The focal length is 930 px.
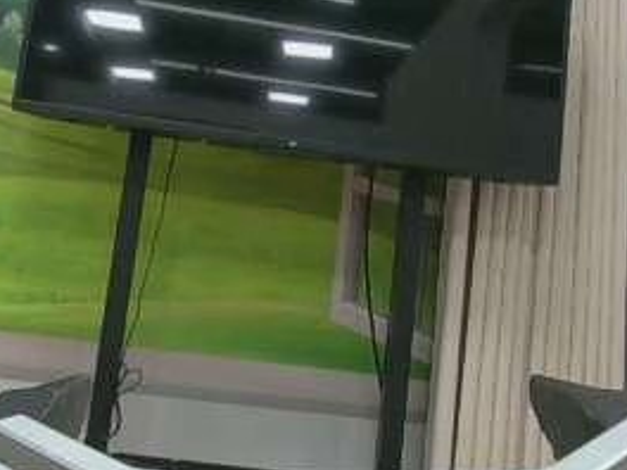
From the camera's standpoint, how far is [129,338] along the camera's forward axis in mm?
1759

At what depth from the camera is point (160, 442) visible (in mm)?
1754

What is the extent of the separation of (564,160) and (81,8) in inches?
37.63

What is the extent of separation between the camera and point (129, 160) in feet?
5.481

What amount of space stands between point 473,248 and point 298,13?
0.559 m

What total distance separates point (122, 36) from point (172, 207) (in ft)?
1.224

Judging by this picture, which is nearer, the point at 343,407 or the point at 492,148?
the point at 492,148

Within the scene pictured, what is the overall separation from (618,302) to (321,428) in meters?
0.618

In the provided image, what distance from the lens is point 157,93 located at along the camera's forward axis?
1566 millimetres

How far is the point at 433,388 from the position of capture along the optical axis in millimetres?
1784

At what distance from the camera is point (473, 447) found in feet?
5.667

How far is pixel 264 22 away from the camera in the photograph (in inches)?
63.32

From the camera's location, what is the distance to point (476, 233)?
1.781 meters

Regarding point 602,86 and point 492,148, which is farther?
point 602,86

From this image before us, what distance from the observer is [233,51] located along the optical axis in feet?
5.233

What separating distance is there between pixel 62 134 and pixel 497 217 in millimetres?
847

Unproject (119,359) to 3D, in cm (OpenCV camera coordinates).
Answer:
(-34.4, 21.9, 164.7)

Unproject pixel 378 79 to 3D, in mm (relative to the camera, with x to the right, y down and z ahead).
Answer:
(113, -276, 1637)

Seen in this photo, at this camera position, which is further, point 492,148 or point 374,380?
point 374,380

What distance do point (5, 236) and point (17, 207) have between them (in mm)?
58

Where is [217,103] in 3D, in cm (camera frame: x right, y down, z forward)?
(-16.7, -22.8, 158.3)
